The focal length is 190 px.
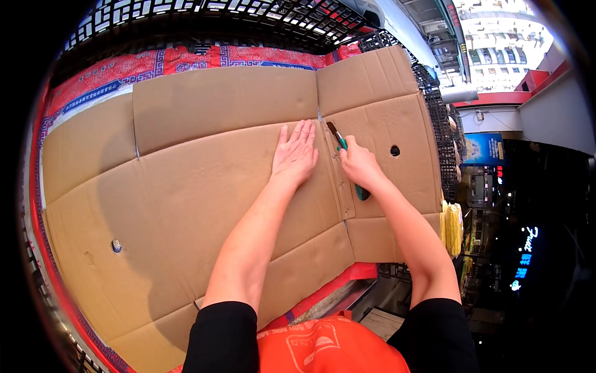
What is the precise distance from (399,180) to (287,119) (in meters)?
0.275

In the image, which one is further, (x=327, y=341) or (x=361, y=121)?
(x=361, y=121)

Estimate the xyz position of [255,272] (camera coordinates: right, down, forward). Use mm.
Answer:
(-76, 100, 244)

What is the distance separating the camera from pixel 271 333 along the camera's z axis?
23.1 centimetres

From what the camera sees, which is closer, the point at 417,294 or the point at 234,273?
the point at 234,273

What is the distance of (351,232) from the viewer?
48.1 centimetres

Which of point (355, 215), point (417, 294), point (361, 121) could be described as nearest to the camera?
point (417, 294)

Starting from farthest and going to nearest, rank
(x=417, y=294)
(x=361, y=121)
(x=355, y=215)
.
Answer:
1. (x=355, y=215)
2. (x=361, y=121)
3. (x=417, y=294)

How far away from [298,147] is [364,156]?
0.129 m

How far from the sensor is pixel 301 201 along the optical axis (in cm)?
40.7

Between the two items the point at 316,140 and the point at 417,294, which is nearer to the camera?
the point at 417,294

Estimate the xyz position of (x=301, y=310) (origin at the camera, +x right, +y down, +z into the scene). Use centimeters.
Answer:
(-2.2, 27.1, 41.6)

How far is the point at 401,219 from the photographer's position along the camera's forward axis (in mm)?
288

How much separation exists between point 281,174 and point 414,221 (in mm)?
246

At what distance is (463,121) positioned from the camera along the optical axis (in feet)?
6.342

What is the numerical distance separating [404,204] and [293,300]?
0.987ft

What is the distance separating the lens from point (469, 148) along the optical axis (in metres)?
2.039

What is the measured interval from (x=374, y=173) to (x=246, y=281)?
0.268 meters

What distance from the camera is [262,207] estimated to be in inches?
11.21

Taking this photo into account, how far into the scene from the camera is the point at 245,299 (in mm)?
207

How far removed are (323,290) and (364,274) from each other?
140 millimetres

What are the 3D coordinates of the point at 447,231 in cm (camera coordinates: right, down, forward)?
(44.3, 10.1, 49.8)

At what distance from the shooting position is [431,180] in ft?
1.159
